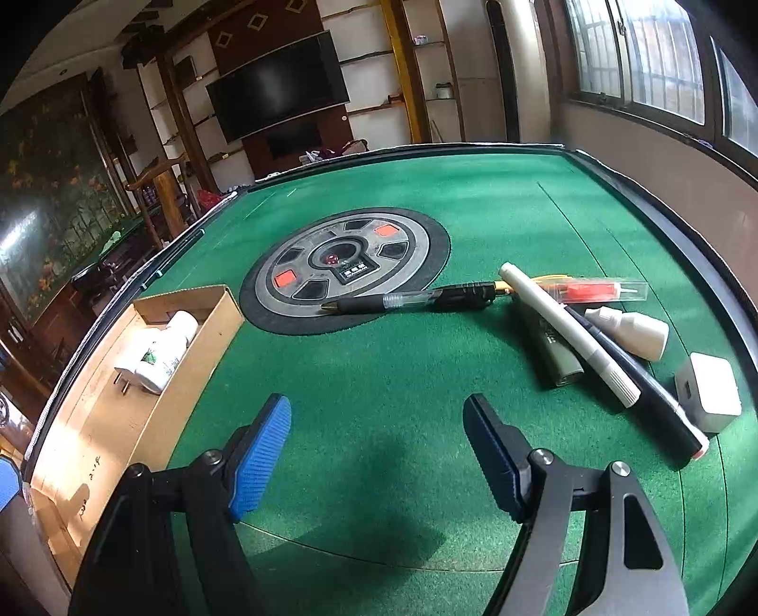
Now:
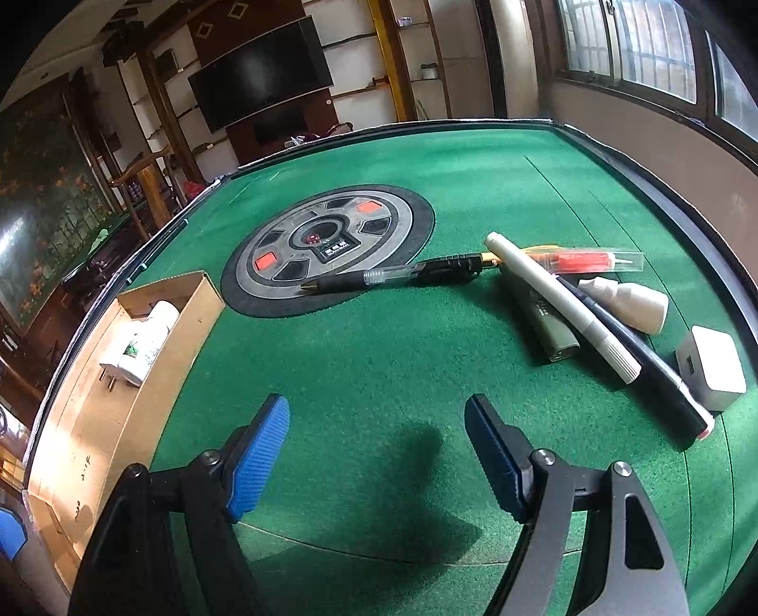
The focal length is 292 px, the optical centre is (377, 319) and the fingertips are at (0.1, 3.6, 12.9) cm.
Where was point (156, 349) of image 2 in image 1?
[175, 359]
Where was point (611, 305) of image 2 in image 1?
[615, 334]
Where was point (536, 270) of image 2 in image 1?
[545, 300]
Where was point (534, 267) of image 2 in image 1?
[544, 296]
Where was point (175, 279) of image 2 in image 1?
[196, 291]
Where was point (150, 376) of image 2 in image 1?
[170, 386]
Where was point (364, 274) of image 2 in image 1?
[383, 298]
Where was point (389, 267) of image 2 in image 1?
[406, 291]
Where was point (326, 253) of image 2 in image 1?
[345, 275]
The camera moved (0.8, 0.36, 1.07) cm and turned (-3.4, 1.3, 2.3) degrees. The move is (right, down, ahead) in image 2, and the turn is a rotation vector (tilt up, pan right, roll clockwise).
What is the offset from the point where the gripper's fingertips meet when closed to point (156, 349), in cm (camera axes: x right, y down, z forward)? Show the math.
Same point in image 1: (175, 359)
Lens distortion: too large to triangulate
Estimated depth ≈ 19.5 cm
Right of the camera ≈ -18.8 cm
Down from the camera ≈ 2.6 cm
From the fingertips = (right, down, depth) − fingertips = (-18.8, 2.6, 19.5) − (0.1, 3.6, 12.9) = (-18.9, -1.0, 6.6) cm
Between the fingers? no
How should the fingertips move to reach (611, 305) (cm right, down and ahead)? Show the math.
Same point in image 1: (615, 334)
Lens distortion: too large to triangulate
Estimated depth ≈ 13.5 cm
Right of the camera ≈ 14.2 cm
Down from the camera ≈ -0.9 cm
From the fingertips = (right, down, depth) − fingertips = (14.2, -0.9, 13.5) − (0.1, 3.6, 12.9) = (14.1, -4.5, 0.6) cm
Between the fingers? no
